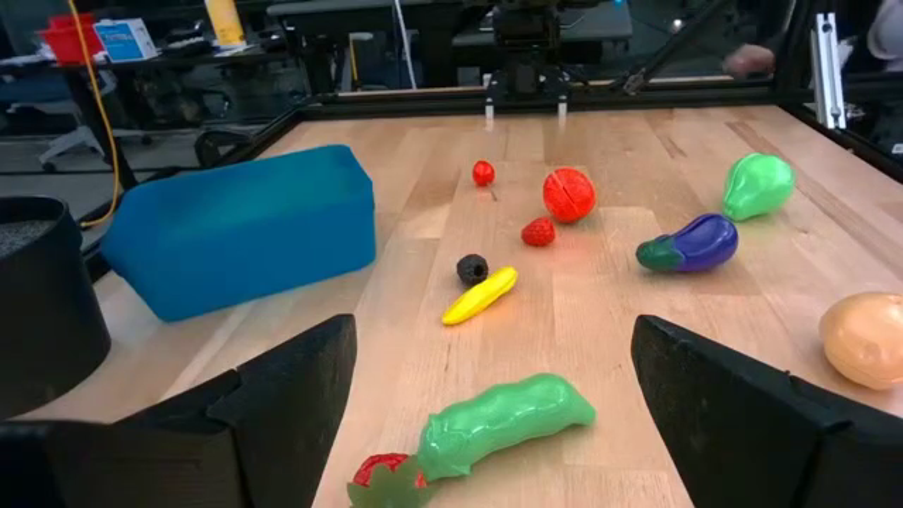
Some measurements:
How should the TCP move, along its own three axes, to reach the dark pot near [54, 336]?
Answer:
Left 246 mm, down 78 mm, forward 136 mm
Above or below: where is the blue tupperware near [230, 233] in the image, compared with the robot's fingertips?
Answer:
Above
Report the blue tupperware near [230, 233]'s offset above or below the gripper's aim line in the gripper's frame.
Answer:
Down 36 mm
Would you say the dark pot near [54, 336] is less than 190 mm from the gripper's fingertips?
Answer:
No
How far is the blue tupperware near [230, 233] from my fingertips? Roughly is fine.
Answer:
267 mm
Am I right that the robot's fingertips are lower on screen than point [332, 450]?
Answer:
No
